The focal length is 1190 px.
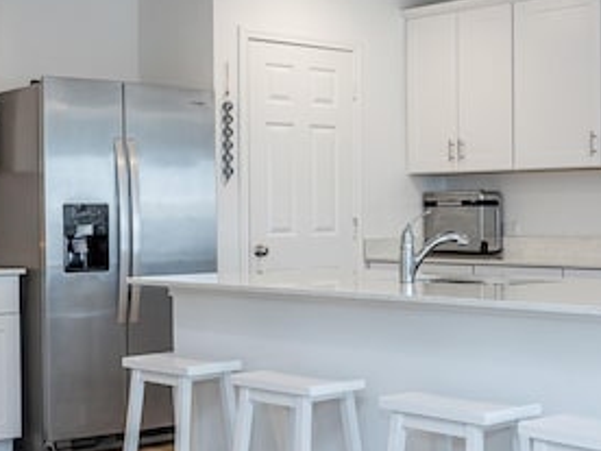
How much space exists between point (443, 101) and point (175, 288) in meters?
2.56

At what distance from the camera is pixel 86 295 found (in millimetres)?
5650

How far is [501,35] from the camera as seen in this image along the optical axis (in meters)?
6.28

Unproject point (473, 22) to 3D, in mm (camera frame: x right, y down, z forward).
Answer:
(943, -1110, 6432)

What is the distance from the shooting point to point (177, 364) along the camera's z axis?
13.9ft

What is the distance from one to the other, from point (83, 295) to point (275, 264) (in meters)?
1.08

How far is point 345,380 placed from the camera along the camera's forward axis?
12.7 feet

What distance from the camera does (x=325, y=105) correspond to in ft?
21.4

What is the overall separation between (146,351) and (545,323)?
9.73 feet

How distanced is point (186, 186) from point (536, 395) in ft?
9.83

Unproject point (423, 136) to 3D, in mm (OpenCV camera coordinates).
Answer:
(702, -511, 6759)

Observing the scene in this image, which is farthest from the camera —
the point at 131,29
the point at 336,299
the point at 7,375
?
the point at 131,29

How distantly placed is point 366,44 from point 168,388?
87.5 inches

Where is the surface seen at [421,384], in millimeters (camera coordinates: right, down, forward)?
(369, 488, 3624)

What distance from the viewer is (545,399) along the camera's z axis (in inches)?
127

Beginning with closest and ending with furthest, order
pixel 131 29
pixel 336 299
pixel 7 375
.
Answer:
pixel 336 299, pixel 7 375, pixel 131 29

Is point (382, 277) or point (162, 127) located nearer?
point (382, 277)

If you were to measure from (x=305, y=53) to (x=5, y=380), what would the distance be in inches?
89.4

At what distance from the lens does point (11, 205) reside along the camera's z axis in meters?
5.78

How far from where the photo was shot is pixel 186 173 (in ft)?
19.4

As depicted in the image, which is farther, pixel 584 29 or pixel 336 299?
pixel 584 29

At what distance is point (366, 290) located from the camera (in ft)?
12.1

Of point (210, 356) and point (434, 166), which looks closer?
point (210, 356)
